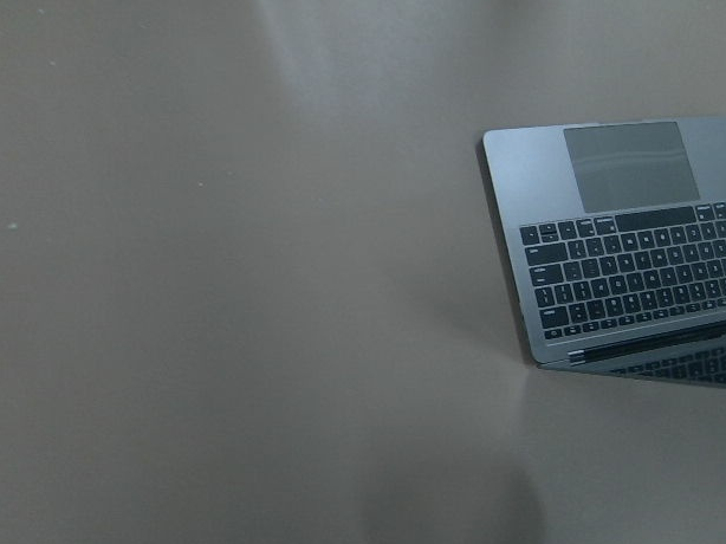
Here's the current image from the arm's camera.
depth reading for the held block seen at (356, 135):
No held block in view.
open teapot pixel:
Open teapot not visible.
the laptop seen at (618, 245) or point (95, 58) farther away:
The laptop seen at (618, 245).
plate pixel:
Not in frame.
